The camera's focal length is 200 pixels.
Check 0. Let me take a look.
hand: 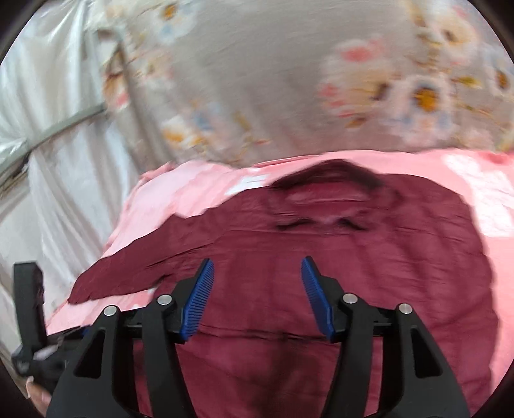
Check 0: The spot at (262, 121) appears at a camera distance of 47 centimetres.
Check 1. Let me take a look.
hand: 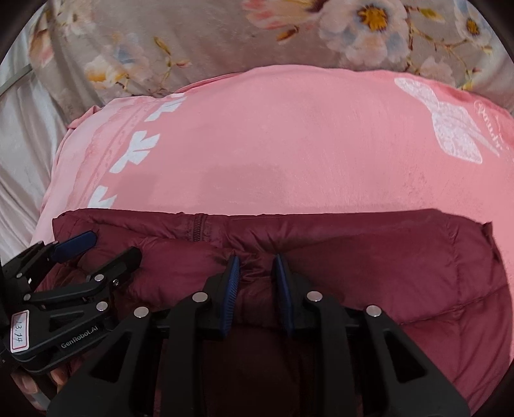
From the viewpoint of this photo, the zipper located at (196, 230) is 13 centimetres away.
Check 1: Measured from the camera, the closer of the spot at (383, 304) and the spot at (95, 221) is the spot at (383, 304).
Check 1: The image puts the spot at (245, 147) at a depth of 25 centimetres.
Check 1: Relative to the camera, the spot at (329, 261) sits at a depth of 10 centimetres.
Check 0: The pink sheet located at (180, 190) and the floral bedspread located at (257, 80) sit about 36 centimetres from each other.
